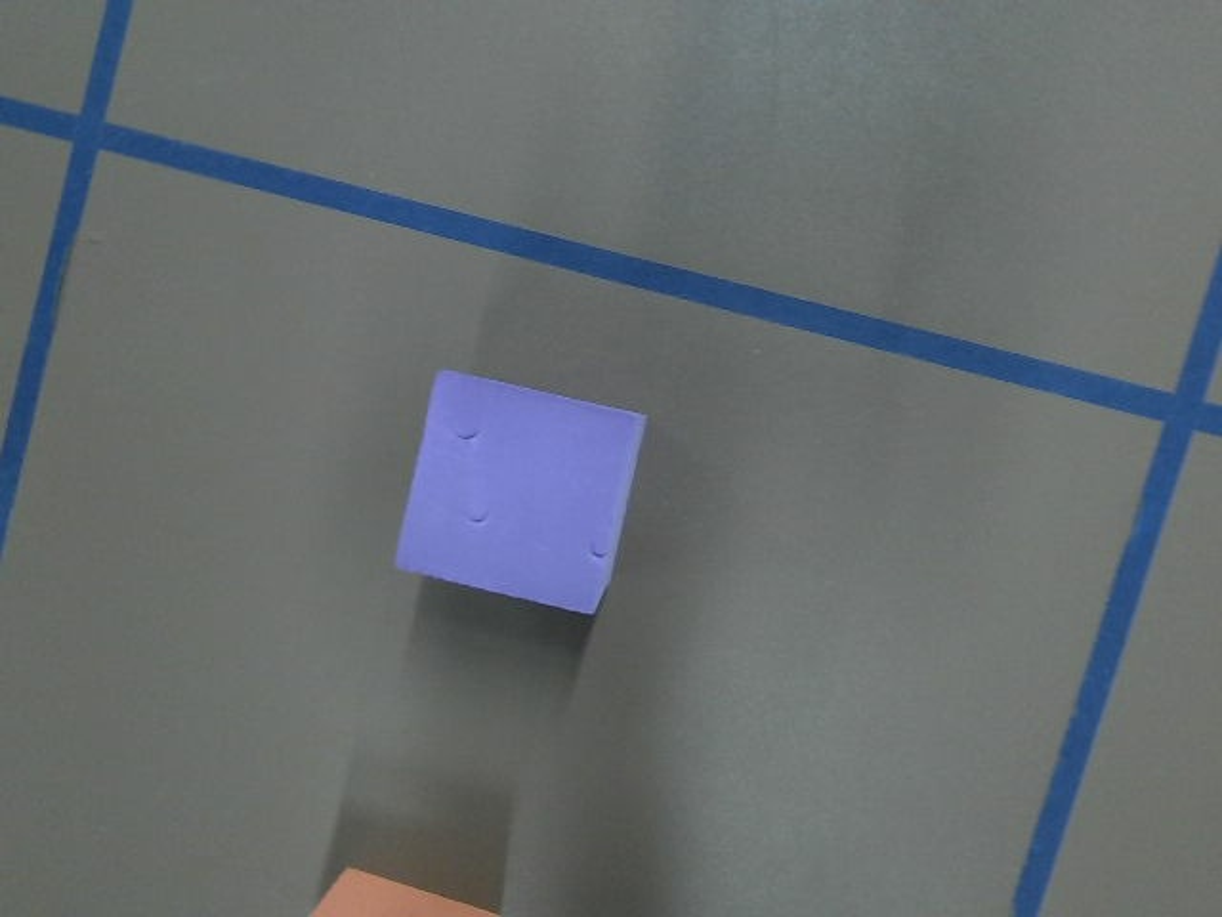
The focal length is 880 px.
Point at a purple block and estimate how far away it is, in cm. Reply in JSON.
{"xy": [524, 469], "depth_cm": 27.0}
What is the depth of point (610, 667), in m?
0.346
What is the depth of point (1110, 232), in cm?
33.3
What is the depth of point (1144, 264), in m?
0.332
